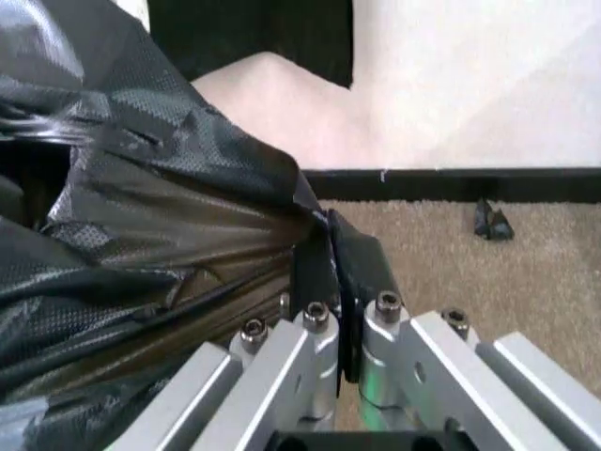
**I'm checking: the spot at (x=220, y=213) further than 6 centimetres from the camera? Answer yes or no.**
Yes

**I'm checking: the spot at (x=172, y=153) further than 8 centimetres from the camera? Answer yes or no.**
Yes

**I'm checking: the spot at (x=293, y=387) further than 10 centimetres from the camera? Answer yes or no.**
No

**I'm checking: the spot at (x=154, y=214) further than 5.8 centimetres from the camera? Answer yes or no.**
Yes

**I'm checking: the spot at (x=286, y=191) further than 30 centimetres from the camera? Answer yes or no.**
No

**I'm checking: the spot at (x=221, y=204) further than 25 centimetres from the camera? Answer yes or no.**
No

